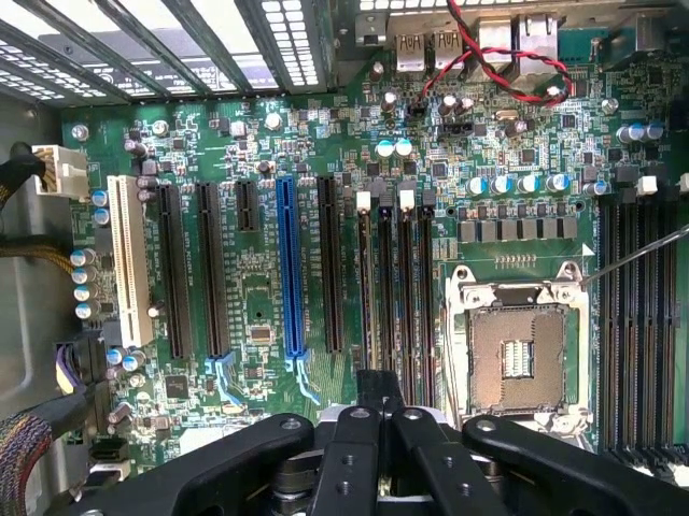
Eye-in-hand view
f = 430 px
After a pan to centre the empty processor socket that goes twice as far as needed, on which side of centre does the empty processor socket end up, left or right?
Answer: left
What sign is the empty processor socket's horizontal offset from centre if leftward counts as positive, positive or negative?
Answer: negative
